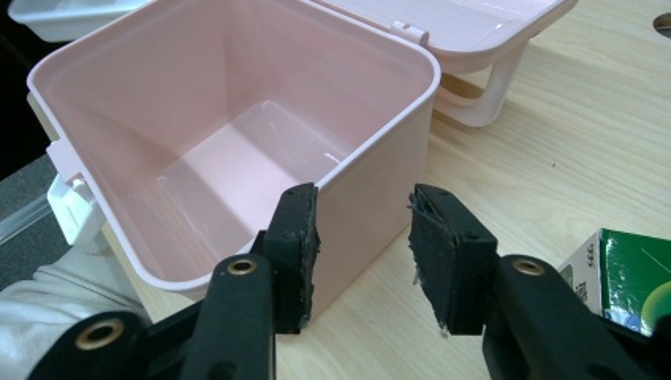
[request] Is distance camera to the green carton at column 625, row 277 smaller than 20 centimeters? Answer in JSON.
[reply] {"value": true}
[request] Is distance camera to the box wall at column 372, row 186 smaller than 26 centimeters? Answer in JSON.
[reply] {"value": true}
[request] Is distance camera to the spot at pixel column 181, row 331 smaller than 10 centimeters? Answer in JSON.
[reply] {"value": true}
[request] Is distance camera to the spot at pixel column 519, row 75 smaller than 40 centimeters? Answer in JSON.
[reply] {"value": true}
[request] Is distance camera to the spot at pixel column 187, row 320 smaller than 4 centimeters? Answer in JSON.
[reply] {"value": false}
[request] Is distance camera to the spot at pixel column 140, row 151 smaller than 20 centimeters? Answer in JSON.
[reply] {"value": false}
